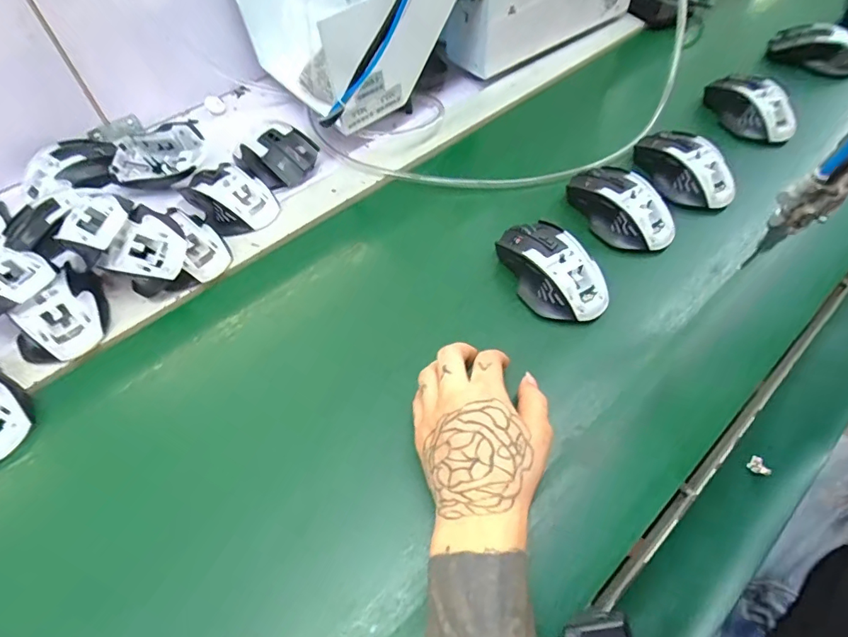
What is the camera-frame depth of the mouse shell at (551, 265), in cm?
43.0
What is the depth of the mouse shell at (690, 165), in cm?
50.9
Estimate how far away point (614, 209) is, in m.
0.458
